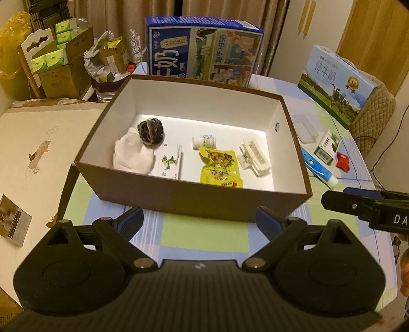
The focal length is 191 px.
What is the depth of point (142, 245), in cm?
27.8
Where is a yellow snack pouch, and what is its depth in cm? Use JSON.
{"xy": [220, 166], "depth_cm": 36.9}
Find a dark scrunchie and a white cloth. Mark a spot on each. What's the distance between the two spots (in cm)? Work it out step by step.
Dark scrunchie: at (150, 133), depth ≈ 36.4 cm
White cloth: at (133, 156), depth ≈ 34.0 cm
Offset in the image plane ≈ 5.3 cm
Depth offset = 36.4 − 34.0 = 2.4 cm
Distance = √(offset in the image plane² + depth offset²) = √(5.3² + 2.4²) = 5.8 cm
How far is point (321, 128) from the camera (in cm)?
51.9
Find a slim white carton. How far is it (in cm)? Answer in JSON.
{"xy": [171, 163], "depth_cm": 34.9}
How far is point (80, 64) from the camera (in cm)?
88.1
